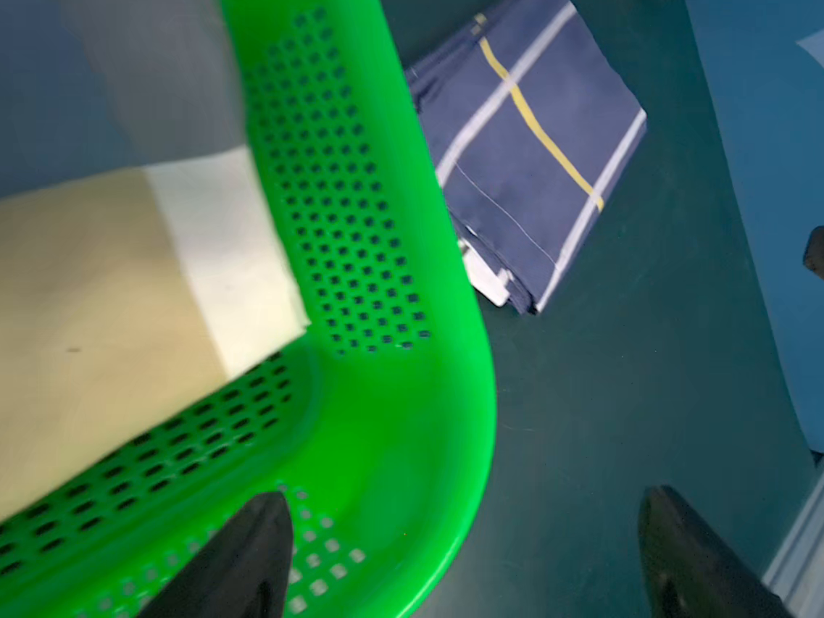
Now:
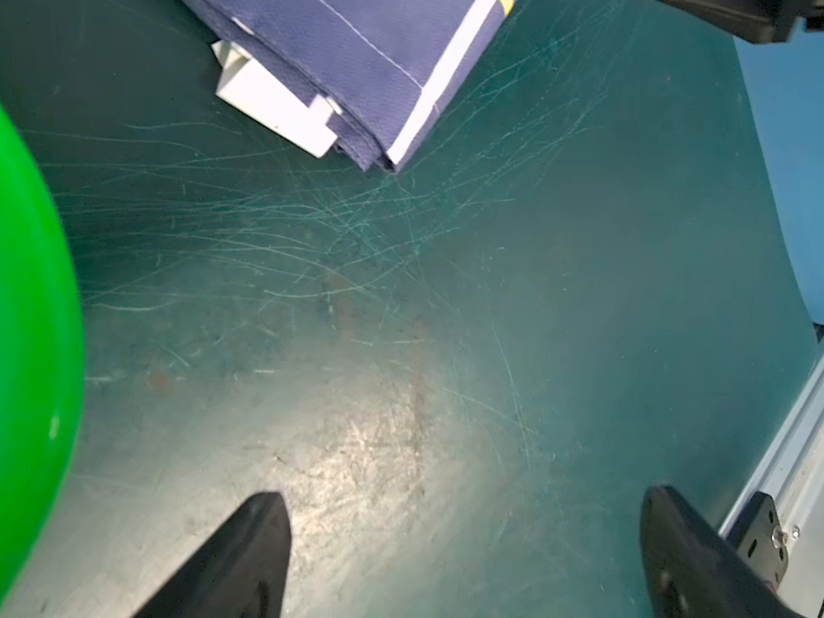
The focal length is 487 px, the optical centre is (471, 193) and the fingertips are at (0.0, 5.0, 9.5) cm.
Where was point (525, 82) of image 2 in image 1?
[607, 255]
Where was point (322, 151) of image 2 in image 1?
[501, 302]
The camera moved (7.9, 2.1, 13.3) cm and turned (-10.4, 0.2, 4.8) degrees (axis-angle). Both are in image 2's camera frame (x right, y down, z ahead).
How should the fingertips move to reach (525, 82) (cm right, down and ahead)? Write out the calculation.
In image 1: (607, 255)
Lens distortion: small
Without the rotation = (607, 255) rotated by (10.4, -0.2, -4.8) degrees = (606, 155)
Shift in x = 606 - 525 = 81 px
Pixels from centre = 606 - 471 = 135 px
Depth = (focal length × move right - pixels from centre × move ahead) / shift = (487 × 7.9 - 135 × 13.3) / 81 = (3847.3 - 1795.5) / 81 = 2051.8 / 81 = 25.3 cm
Right of the camera ≈ 2.8 cm
Down from the camera ≈ -5.4 cm
Offset = (right, down, depth) - fingertips = (2.8, -5.4, 25.3) - (0.0, 5.0, 9.5) = (2.8, -10.4, 15.8) cm
Between the fingers? no
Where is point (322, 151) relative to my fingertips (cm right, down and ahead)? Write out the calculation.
In image 1: (501, 302)
Lens distortion: small
Without the rotation = (501, 302) rotated by (10.4, -0.2, -4.8) degrees = (504, 209)
Shift in x = 504 - 322 = 182 px
Pixels from centre = 504 - 471 = 33 px
Depth = (focal length × move right - pixels from centre × move ahead) / shift = (487 × 7.9 - 33 × 13.3) / 182 = (3847.3 - 438.9) / 182 = 3408.4 / 182 = 18.7 cm
Right of the camera = (x - centre x) × depth / focal length = (322 - 471) × 18.7 / 487 = -5.7 cm
Down from the camera = (y - centre y) × depth / focal length = (151 - 193) × 18.7 / 487 = -1.6 cm
Offset = (right, down, depth) - fingertips = (-5.7, -1.6, 18.7) - (0.0, 5.0, 9.5) = (-5.7, -6.6, 9.2) cm
Between the fingers? no
